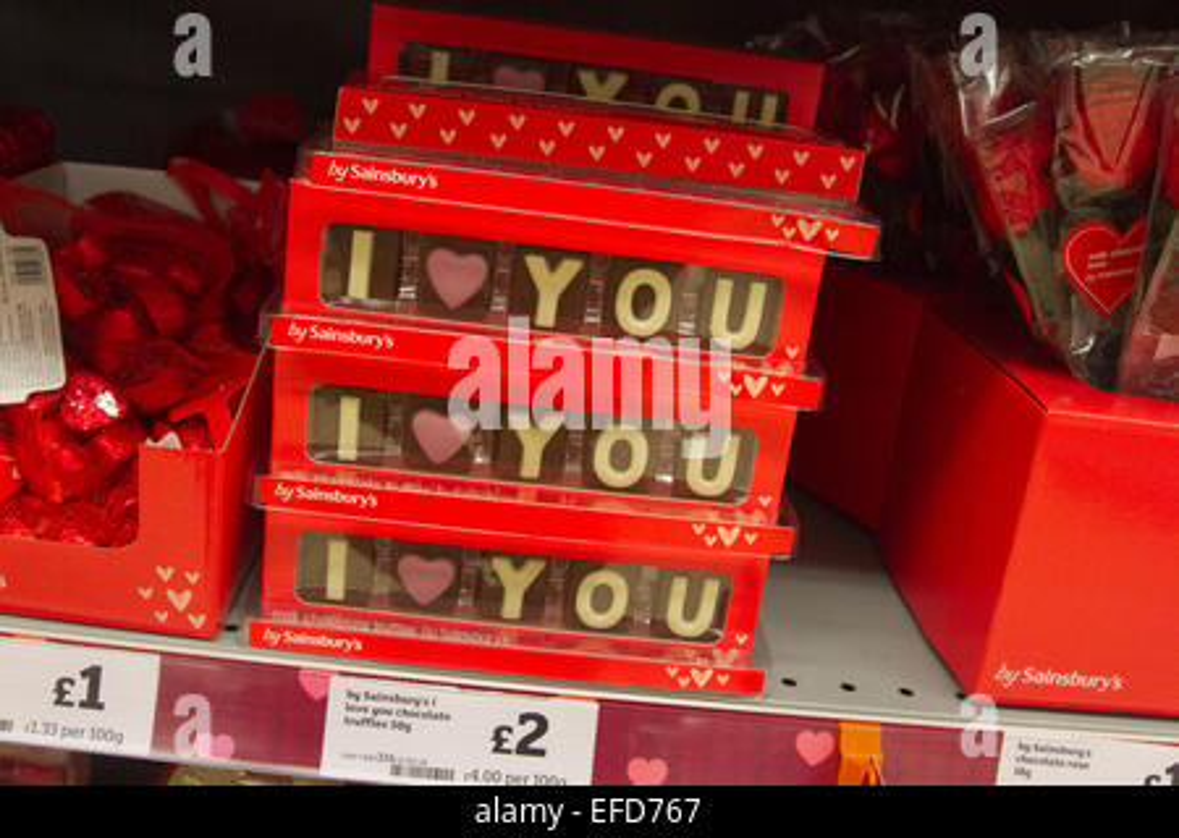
**Is the camera more than 32cm away from the white price tag seen at (454,737)?
Options: Yes | No**
Yes

**Tell me which of the red chocolate box seen at (561,252) and the spot at (941,273) sits nearer to the lens.
Options: the red chocolate box seen at (561,252) | the spot at (941,273)**
the red chocolate box seen at (561,252)

**distance camera the white chocolate letter seen at (551,284)
Options: 14.2cm | 51.0cm | 26.9cm | 96.5cm**
51.0cm

**Tell me how far into the scene the spot at (407,674) sits, measured from the camera.
Options: 28.0cm | 97.9cm | 52.4cm**
52.4cm

**Compute the depth of the spot at (82,137) in camera coordinates.
Options: 33.3cm | 68.6cm**
68.6cm

**Can you estimate how far the spot at (941,273) is from the spot at (1002,373)?
Options: 7.0cm | 11.5cm**
11.5cm

**What is the distance between the white chocolate letter seen at (551,284) and the white price tag seen at (454,737), measured point to point?
Options: 13.7cm | 9.6cm**
13.7cm

